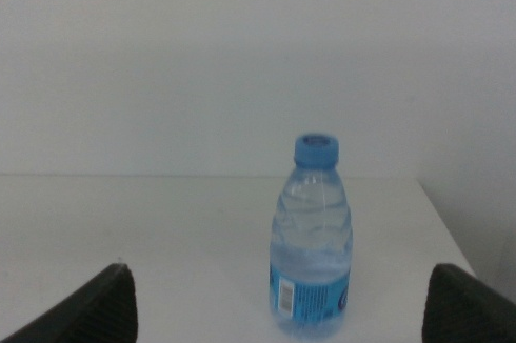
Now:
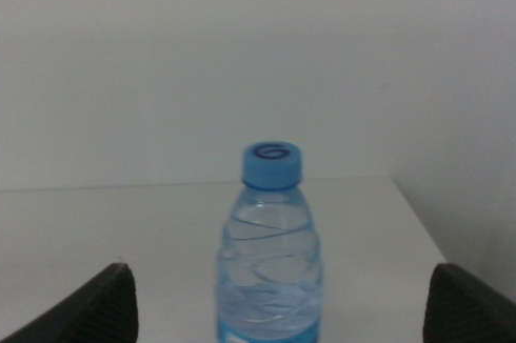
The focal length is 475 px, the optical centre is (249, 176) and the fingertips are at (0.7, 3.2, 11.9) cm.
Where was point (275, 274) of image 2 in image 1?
[316, 238]
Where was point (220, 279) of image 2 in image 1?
[274, 239]
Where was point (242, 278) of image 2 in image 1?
[292, 238]
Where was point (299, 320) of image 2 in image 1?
[334, 272]
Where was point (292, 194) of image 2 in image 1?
[331, 174]
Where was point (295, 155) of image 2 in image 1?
[334, 145]
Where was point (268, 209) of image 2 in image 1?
[312, 187]
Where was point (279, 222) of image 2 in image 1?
[320, 198]
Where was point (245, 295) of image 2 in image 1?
[294, 250]
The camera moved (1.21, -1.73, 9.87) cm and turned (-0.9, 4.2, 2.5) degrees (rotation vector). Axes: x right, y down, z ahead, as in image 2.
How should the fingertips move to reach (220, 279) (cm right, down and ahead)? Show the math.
In image 1: (274, 239)
Lens distortion: small
Corrected for the turn = (274, 239) rotated by (0.9, -4.2, -2.5) degrees = (242, 231)
Shift in y = 231 - 279 = -48 px
Pixels from centre = 231 - 176 = 55 px
Depth = (focal length × move down - pixels from centre × move ahead) / shift = (475 × (-1.73) - 55 × 9.87) / (-48) = (-821.75 - 542.85) / (-48) = -1364.6 / (-48) = 28.4 cm
Right of the camera = (x - centre x) × depth / focal length = (220 - 249) × 28.4 / 475 = -1.7 cm
Down from the camera = (y - centre y) × depth / focal length = (279 - 176) × 28.4 / 475 = 6.2 cm
From the fingertips = (right, down, depth) - fingertips = (-1.7, 6.2, 28.4) - (0.7, 3.2, 11.9) = (-2.4, 3.0, 16.5) cm
Between the fingers? no
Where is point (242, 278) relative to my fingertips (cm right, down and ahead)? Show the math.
In image 1: (292, 238)
Lens distortion: small
Corrected for the turn = (292, 238) rotated by (0.9, -4.2, -2.5) degrees = (260, 229)
Shift in y = 229 - 278 = -49 px
Pixels from centre = 229 - 176 = 53 px
Depth = (focal length × move down - pixels from centre × move ahead) / shift = (475 × (-1.73) - 53 × 9.87) / (-49) = (-821.75 - 523.11) / (-49) = -1344.86 / (-49) = 27.4 cm
Right of the camera = (x - centre x) × depth / focal length = (242 - 249) × 27.4 / 475 = -0.4 cm
Down from the camera = (y - centre y) × depth / focal length = (278 - 176) × 27.4 / 475 = 5.9 cm
From the fingertips = (right, down, depth) - fingertips = (-0.4, 5.9, 27.4) - (0.7, 3.2, 11.9) = (-1.1, 2.7, 15.5) cm
Between the fingers? no
